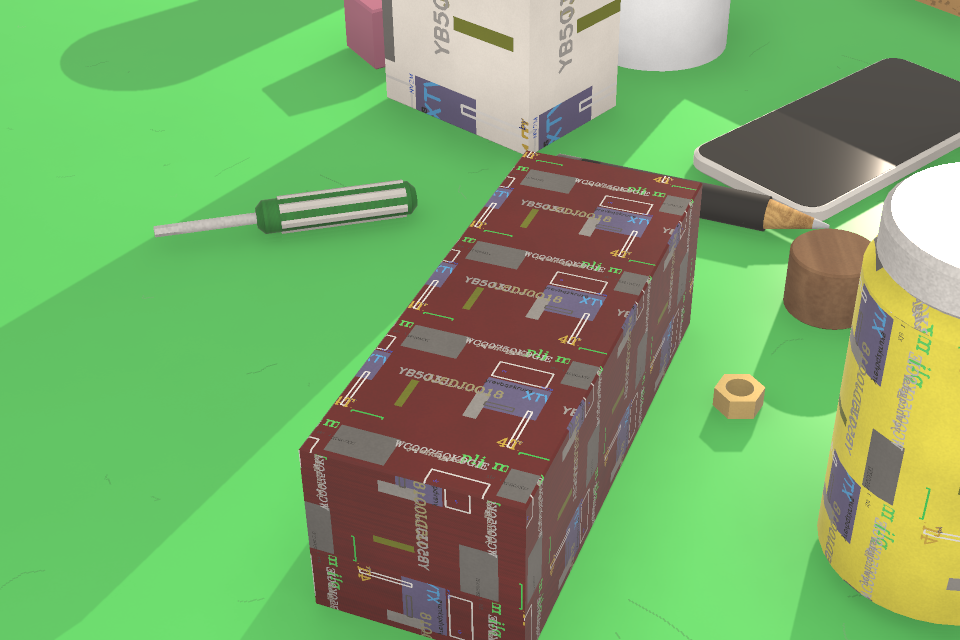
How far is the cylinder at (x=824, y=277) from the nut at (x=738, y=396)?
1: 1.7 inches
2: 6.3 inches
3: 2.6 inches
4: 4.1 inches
3

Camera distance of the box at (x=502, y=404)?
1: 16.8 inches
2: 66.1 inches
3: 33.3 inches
1

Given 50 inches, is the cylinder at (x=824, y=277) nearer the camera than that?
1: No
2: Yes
2

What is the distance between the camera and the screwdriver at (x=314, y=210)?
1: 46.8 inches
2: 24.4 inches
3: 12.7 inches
2

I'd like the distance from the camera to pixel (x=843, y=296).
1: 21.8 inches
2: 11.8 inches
1

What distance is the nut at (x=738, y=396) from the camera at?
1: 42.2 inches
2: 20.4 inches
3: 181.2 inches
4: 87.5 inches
2

